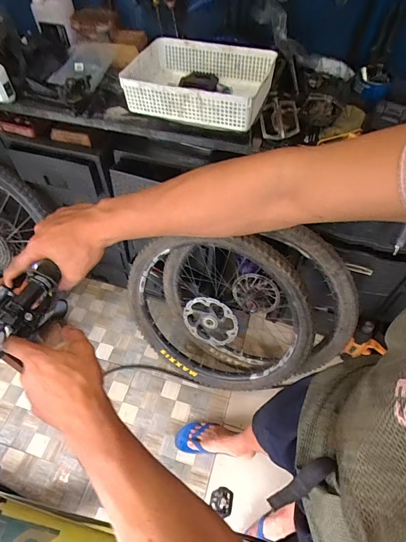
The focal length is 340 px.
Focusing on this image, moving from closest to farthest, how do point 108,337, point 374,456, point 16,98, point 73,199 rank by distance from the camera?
1. point 374,456
2. point 16,98
3. point 73,199
4. point 108,337

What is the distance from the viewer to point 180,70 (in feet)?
3.140

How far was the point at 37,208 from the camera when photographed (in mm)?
1228

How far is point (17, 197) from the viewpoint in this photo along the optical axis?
122.2cm

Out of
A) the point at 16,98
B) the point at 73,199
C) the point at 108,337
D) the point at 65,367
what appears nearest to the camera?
the point at 65,367

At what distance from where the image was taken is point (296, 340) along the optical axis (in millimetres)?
1096

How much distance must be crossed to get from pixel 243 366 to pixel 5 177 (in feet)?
3.692

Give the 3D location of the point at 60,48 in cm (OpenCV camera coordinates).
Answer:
(-47.8, -74.9, 115.2)

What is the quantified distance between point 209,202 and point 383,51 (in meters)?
1.117

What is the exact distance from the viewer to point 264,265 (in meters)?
1.023

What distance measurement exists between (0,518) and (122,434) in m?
0.194

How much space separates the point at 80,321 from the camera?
156.9cm

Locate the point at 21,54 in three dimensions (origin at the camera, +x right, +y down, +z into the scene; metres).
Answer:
(-0.574, -0.684, 1.084)

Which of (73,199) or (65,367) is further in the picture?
(73,199)

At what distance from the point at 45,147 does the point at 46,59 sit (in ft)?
0.930

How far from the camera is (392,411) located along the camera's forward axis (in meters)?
0.253

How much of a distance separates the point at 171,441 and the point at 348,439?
3.486ft

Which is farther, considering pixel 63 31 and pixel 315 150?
pixel 63 31

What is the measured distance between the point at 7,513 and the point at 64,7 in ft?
4.416

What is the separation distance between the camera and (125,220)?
41.5cm

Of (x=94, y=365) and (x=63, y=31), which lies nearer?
(x=94, y=365)

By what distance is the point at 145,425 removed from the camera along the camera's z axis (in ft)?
4.229

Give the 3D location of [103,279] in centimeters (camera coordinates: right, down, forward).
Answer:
(-47.9, 4.3, 165.7)
